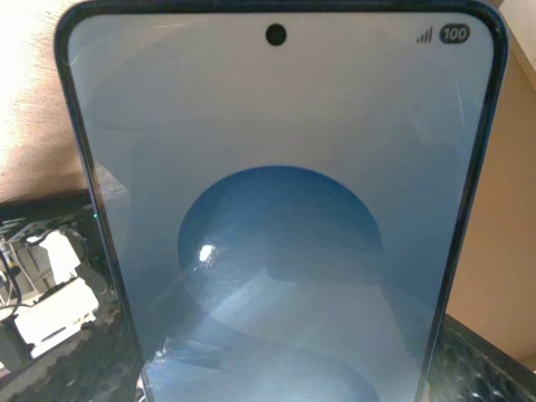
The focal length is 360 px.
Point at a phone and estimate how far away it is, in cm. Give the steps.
Pixel: (283, 118)
Edge pixels: (93, 200), (470, 202)
Apparent size = sqrt((470 - 93)^2 + (202 - 200)^2) = 377 px
Actual size ≈ 7.7 cm
Distance = focal length * actual size / apparent size = 360 * 7.7 / 377 = 7.4 cm
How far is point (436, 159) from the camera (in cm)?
7.0
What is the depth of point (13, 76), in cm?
24.0
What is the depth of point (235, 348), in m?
0.09
